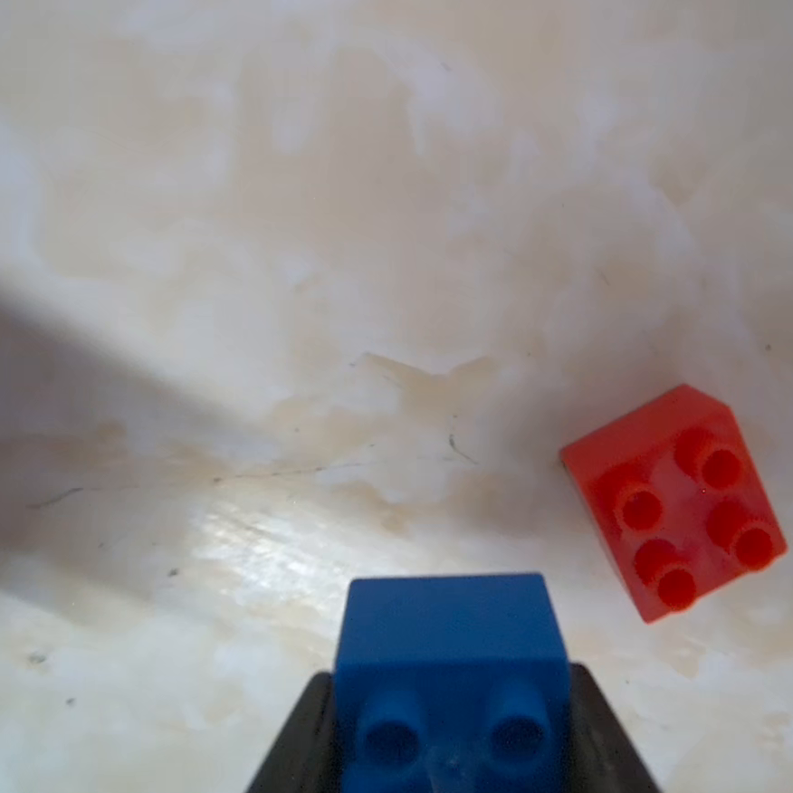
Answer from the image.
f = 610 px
Q: Turn the picture a full 360 degrees. Is the red brick at (674, 505) now to the right or left of the blue brick at (452, 635)? Format: JSON
A: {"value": "right"}
Q: Someone behind the camera is looking at the red brick at (674, 505). Which way should they turn their head to see the blue brick at (452, 635), right or left? Format: JSON
A: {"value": "left"}
